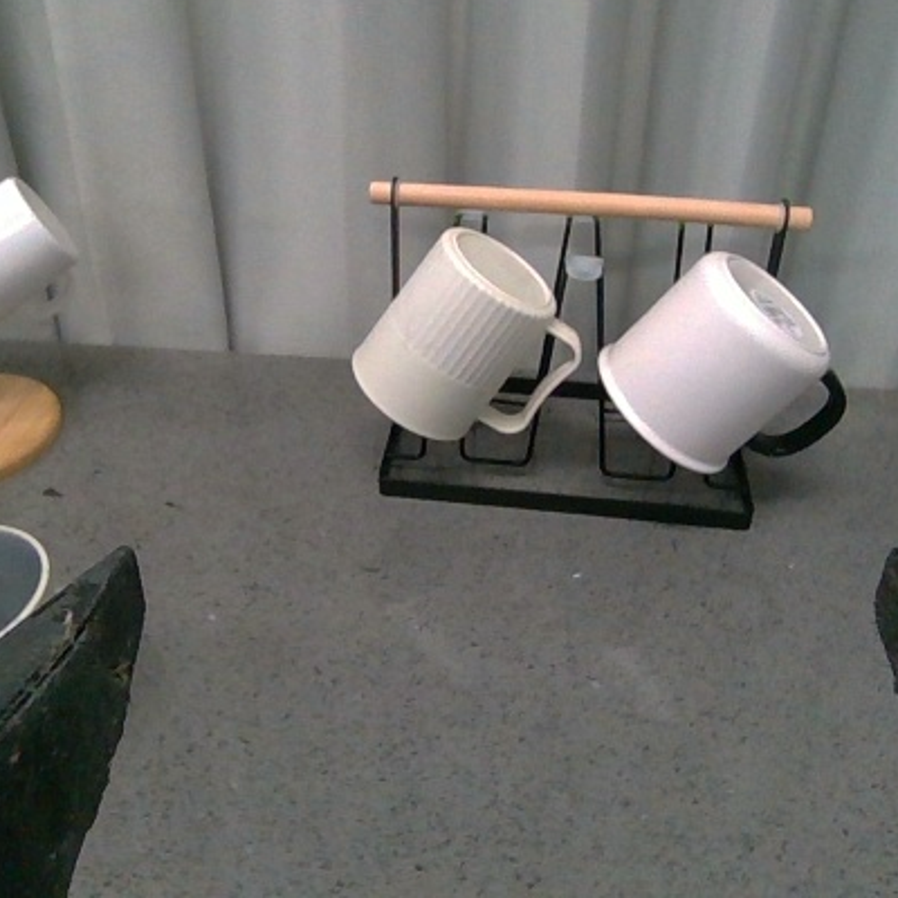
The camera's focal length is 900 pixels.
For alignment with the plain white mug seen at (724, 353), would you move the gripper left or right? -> right
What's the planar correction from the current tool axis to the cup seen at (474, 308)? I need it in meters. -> 0.020 meters right; 0.135 meters down
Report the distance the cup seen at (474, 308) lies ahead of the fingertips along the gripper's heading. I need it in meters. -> 0.343 meters
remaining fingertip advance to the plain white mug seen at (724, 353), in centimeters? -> 31.6 centimeters
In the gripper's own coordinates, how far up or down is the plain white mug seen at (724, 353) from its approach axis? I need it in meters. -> 0.147 meters down
